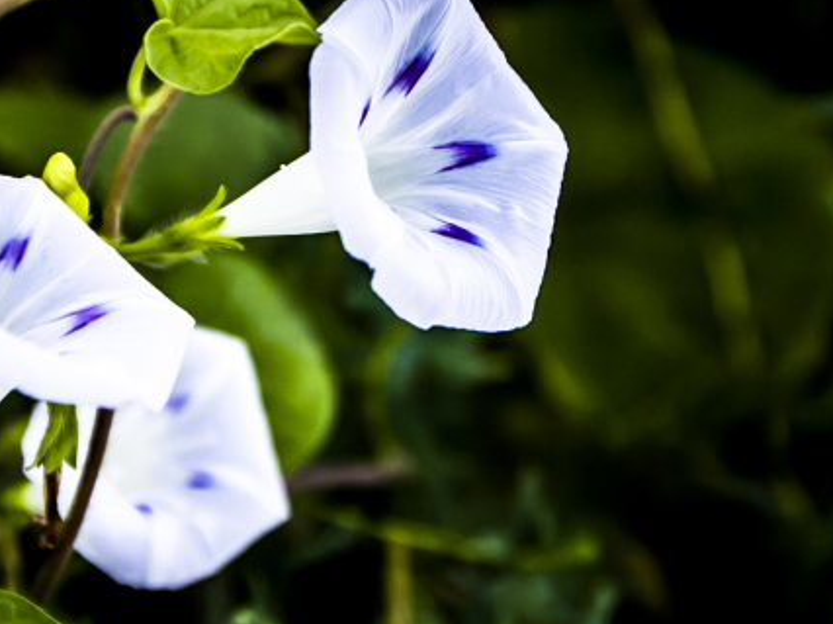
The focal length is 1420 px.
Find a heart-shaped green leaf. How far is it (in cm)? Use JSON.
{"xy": [268, 349], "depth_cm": 17.3}
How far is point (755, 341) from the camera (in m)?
0.251
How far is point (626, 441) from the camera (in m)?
0.241
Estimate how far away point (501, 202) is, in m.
0.125
